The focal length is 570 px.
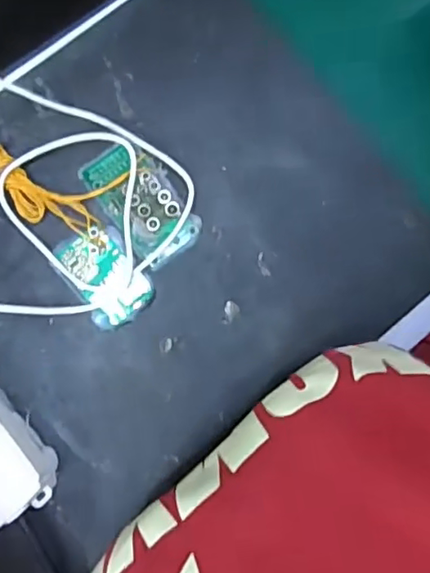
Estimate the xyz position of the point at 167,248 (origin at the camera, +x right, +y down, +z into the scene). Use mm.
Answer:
(-32, -27, 379)

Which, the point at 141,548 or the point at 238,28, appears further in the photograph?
the point at 238,28

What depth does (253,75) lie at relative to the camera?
0.382 m

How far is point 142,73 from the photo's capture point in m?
0.383

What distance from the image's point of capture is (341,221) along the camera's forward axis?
0.393 meters

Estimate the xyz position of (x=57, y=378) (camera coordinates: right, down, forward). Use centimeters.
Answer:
(-10.1, 5.6, 38.0)

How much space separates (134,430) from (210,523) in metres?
0.124

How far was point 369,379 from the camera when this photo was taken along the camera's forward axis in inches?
11.11

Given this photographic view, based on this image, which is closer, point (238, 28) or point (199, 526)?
point (199, 526)

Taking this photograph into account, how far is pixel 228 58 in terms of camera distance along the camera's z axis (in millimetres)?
383

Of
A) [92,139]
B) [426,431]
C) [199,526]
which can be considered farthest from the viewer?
[92,139]

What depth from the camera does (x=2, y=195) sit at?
36.3cm

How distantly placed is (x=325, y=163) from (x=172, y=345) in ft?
0.532

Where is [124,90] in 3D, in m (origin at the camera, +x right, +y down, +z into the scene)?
(-0.063, -0.137, 0.382)

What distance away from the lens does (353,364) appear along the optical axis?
0.977 ft

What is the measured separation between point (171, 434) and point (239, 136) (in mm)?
203

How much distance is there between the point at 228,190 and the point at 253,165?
25mm

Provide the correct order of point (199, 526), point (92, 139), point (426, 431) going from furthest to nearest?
1. point (92, 139)
2. point (199, 526)
3. point (426, 431)

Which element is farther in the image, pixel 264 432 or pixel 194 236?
pixel 194 236

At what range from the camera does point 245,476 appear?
27.8 centimetres

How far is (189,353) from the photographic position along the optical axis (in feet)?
1.260

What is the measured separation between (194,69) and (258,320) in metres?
0.179

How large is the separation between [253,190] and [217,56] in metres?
0.099
